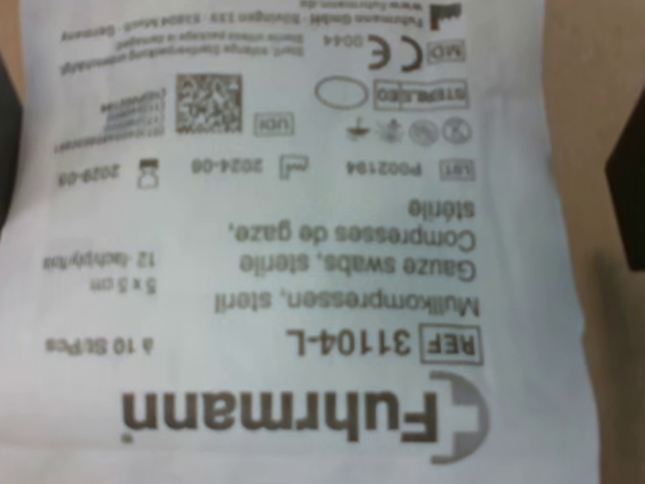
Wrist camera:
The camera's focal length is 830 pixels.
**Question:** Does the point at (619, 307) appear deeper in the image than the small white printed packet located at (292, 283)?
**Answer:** yes

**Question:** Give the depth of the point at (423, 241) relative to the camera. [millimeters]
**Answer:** 99 mm

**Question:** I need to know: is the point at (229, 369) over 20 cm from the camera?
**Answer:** no

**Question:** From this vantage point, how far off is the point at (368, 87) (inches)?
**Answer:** 4.2 in

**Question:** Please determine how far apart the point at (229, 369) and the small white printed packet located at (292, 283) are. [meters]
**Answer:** 0.012 m

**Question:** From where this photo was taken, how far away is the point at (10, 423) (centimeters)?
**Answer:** 9.5 cm

